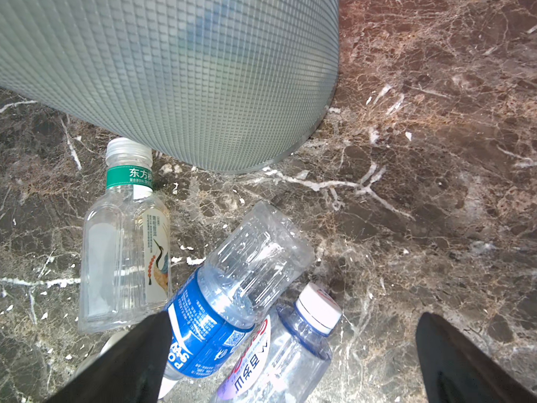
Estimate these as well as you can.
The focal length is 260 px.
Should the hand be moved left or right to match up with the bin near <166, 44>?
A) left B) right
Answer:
A
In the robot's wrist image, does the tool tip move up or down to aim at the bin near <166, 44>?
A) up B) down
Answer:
A
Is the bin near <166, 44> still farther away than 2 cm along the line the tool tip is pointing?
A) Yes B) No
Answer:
A
